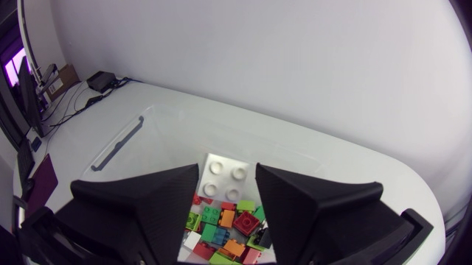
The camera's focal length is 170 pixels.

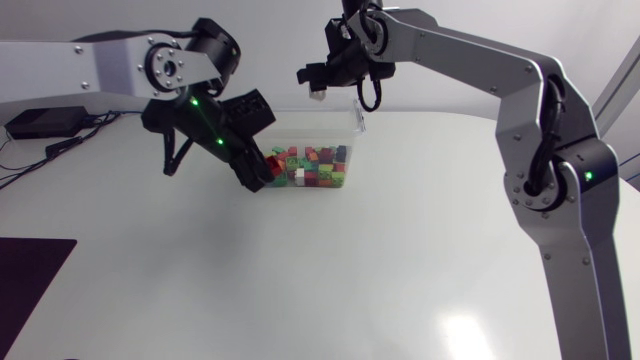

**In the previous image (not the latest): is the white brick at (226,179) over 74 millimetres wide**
No

